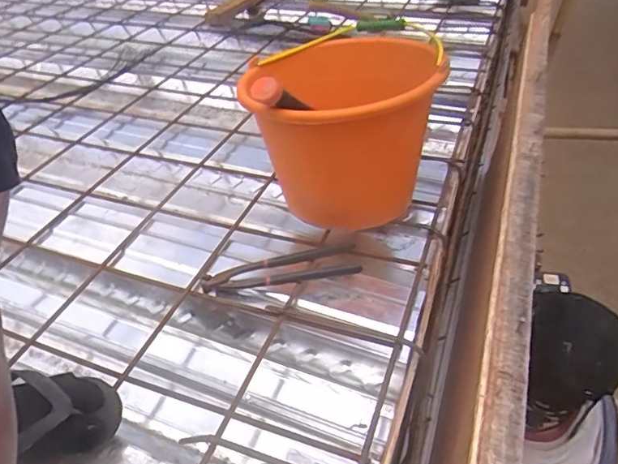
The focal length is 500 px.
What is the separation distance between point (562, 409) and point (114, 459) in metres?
0.84

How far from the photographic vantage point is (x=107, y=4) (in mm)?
1798

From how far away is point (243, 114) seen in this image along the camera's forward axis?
125.2 centimetres

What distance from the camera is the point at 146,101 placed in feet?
4.27

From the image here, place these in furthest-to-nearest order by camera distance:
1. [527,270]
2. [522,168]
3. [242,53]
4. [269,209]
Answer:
[242,53], [269,209], [522,168], [527,270]

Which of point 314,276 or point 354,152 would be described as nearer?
point 354,152

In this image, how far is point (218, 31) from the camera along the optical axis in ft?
4.87

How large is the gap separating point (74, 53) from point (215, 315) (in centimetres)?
113.1

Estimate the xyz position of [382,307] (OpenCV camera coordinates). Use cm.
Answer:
(9.8, 10.2, 67.5)

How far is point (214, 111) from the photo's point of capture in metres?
1.26

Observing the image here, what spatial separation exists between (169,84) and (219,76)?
0.15 metres

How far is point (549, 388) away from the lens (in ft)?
3.13

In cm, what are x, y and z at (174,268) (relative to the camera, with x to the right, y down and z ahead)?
(-20.4, 5.6, 73.7)

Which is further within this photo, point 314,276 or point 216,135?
point 216,135

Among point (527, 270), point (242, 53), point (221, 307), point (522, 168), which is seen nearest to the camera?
point (527, 270)

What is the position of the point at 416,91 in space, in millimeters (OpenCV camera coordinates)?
(132, -174, 629)

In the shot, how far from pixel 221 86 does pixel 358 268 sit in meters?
0.76

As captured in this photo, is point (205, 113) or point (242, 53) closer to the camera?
point (205, 113)

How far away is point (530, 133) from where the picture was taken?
0.87 m

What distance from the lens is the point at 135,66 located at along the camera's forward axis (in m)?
1.35

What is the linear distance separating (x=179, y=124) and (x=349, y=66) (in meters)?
0.44

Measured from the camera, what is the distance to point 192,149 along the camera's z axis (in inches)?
40.20

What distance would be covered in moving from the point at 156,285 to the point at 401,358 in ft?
1.19
